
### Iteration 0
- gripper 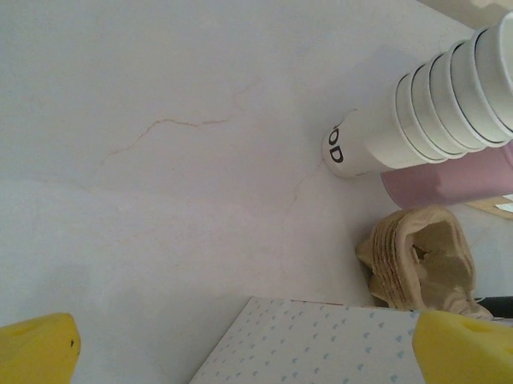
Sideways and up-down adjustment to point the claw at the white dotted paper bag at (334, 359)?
right 1.8 inches, then down 3.0 inches
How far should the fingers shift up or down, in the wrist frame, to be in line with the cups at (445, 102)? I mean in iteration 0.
up 1.3 inches

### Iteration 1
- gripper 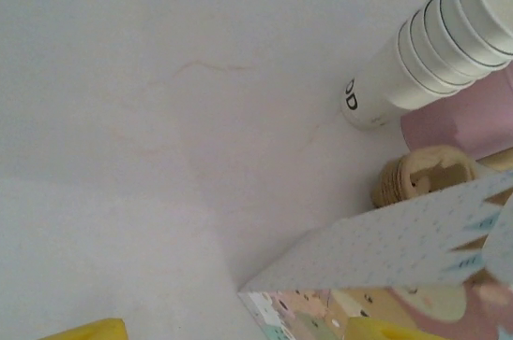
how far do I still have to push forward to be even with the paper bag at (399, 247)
3.7 inches
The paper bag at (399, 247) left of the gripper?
nope
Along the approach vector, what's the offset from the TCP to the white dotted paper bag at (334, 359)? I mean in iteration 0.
2.1 inches
